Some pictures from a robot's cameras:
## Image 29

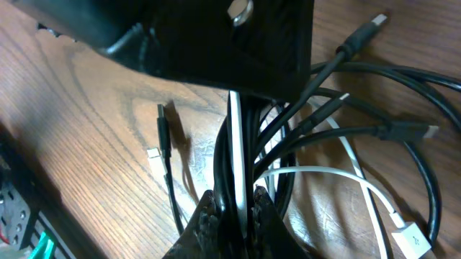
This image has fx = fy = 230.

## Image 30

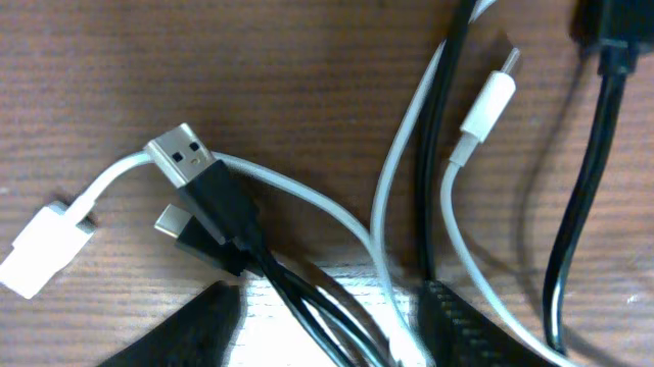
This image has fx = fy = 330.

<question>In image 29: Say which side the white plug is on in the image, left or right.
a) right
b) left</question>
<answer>a)</answer>
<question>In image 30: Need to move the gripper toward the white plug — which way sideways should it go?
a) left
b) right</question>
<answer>a)</answer>
